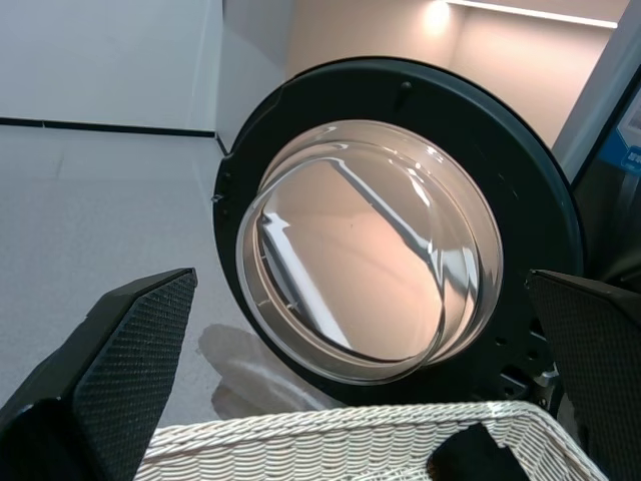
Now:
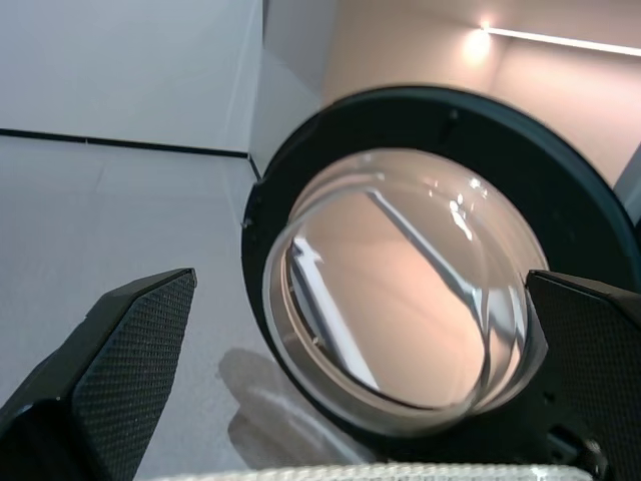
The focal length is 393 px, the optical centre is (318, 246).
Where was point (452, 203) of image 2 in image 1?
[410, 170]
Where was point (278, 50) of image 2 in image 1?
[240, 24]
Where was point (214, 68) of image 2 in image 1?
[174, 44]
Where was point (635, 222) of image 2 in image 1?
[571, 180]
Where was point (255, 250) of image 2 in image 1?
[227, 223]
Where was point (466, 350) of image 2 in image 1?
[425, 304]
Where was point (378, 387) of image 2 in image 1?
[348, 345]
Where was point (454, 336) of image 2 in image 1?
[415, 291]
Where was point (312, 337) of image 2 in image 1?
[286, 302]
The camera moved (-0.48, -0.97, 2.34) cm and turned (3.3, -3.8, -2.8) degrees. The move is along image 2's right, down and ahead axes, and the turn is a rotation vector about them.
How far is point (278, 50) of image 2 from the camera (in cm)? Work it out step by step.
Same point in image 1: (240, 24)
Lens distortion: small
With the camera's turn undone = (240, 24) rotated by (-3.3, 3.8, 2.8) degrees = (279, 52)
Disparity in y = 52 − 50 = 2 px, too small to triangulate
Depth ≈ 135.5 cm
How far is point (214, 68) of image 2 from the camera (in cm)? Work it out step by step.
Same point in image 1: (174, 44)
Lens distortion: small
With the camera's turn undone = (174, 44) rotated by (-3.3, 3.8, 2.8) degrees = (215, 70)
Disparity in y = 70 − 68 = 2 px, too small to triangulate
Depth ≈ 161.9 cm
